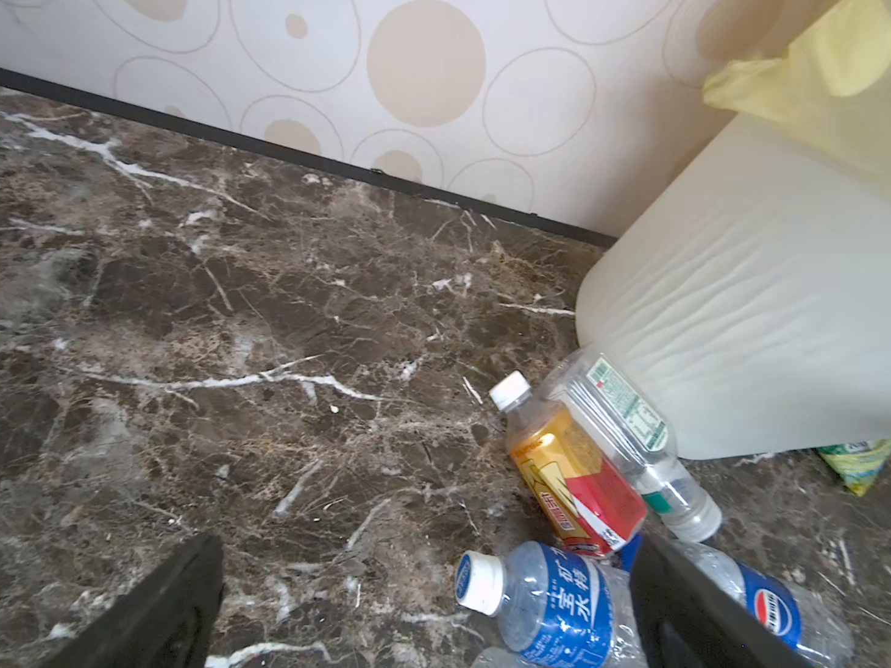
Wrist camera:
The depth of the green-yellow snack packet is 42.5 centimetres.
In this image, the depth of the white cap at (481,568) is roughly 25.7 centimetres.
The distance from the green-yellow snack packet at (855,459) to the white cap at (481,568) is 44.5 centimetres.
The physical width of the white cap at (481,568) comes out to 3.0 centimetres.
